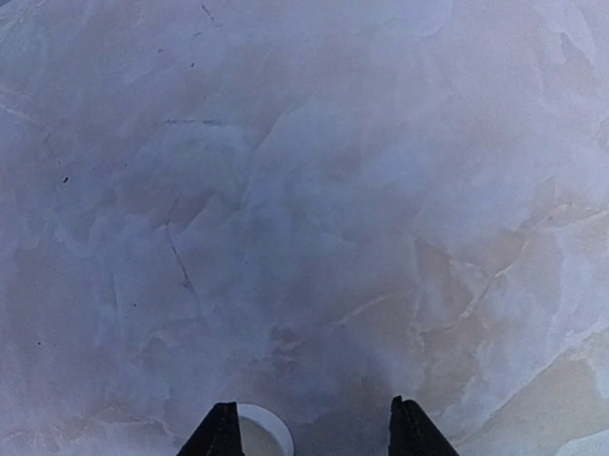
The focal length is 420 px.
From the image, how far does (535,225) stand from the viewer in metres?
0.10

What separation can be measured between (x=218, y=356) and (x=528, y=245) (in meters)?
0.09

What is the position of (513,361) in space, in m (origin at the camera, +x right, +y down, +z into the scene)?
(0.054, 0.035, 0.096)

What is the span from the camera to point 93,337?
0.401 ft

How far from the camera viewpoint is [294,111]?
11.7cm

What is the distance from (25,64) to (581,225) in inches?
8.69

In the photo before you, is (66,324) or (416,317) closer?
(416,317)

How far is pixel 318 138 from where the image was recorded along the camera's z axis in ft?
0.38

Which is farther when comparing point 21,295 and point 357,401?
point 21,295

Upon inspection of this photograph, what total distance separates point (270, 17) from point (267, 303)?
9.0cm

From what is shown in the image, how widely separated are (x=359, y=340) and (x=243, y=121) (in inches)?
2.76

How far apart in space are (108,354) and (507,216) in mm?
126

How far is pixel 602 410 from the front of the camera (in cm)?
8.8

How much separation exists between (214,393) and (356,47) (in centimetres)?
10.9

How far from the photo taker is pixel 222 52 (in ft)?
0.41

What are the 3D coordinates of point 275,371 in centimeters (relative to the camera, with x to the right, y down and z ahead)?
(-0.8, 3.9, 10.9)

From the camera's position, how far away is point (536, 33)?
4.10 inches

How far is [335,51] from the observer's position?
11.7 centimetres

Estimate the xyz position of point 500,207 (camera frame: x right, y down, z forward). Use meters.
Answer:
(0.052, -0.005, 0.102)

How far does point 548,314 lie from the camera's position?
0.10 m

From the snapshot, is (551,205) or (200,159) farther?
(200,159)
